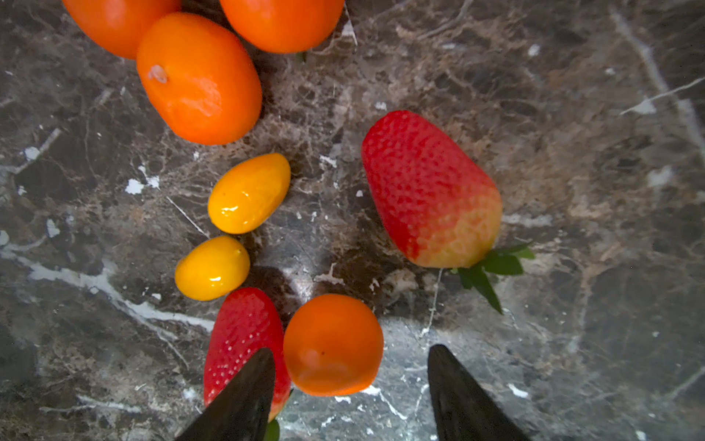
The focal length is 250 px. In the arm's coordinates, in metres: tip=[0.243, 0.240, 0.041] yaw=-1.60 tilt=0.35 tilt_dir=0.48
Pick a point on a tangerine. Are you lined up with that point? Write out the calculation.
Tangerine: at (332, 344)
Going straight down, the gripper lands at: (349, 358)
Gap right in the image: about -0.006 m
Gap up in the image: about 0.006 m
Image right, in the arm's axes = (cos(yaw), sin(yaw)) = (cos(-1.60), sin(-1.60)) = (-0.029, -1.000)
Image up, in the arm's axes = (-sin(yaw), cos(yaw)) = (1.000, -0.029)
Move = gap right * image right + gap up * image up = -0.006 * (-0.029, -1.000) + 0.006 * (1.000, -0.029) = (0.006, 0.006) m
New position = tip + move = (0.243, 0.240) + (0.006, 0.006) = (0.249, 0.246) m
Distance to move = sqrt(0.006^2 + 0.006^2) = 0.008 m
Lined up (within 0.02 m)? 0.008 < 0.02, so yes
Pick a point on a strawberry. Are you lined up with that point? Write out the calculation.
Strawberry: at (244, 344)
Going straight down, the gripper lands at: (349, 358)
Gap right in the image: about -0.048 m
Gap up in the image: about -0.004 m
Image right, in the arm's axes = (cos(yaw), sin(yaw)) = (cos(-1.60), sin(-1.60)) = (-0.029, -1.000)
Image up, in the arm's axes = (-sin(yaw), cos(yaw)) = (1.000, -0.029)
Move = gap right * image right + gap up * image up = -0.048 * (-0.029, -1.000) + (-0.004) * (1.000, -0.029) = (-0.003, 0.048) m
New position = tip + move = (0.243, 0.240) + (-0.003, 0.048) = (0.240, 0.288) m
Distance to move = sqrt((-0.003)^2 + 0.048^2) = 0.048 m
Lined up (within 0.02 m)? 0.048 >= 0.02, so no
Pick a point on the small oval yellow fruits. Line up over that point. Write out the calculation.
Small oval yellow fruits: at (248, 193)
Going straight down, the gripper lands at: (349, 358)
Gap right in the image: about -0.042 m
Gap up in the image: about 0.058 m
Image right, in the arm's axes = (cos(yaw), sin(yaw)) = (cos(-1.60), sin(-1.60)) = (-0.029, -1.000)
Image up, in the arm's axes = (-sin(yaw), cos(yaw)) = (1.000, -0.029)
Move = gap right * image right + gap up * image up = -0.042 * (-0.029, -1.000) + 0.058 * (1.000, -0.029) = (0.059, 0.040) m
New position = tip + move = (0.243, 0.240) + (0.059, 0.040) = (0.302, 0.280) m
Distance to move = sqrt(0.059^2 + 0.040^2) = 0.071 m
Lined up before moving (within 0.02 m)? 0.071 >= 0.02, so no
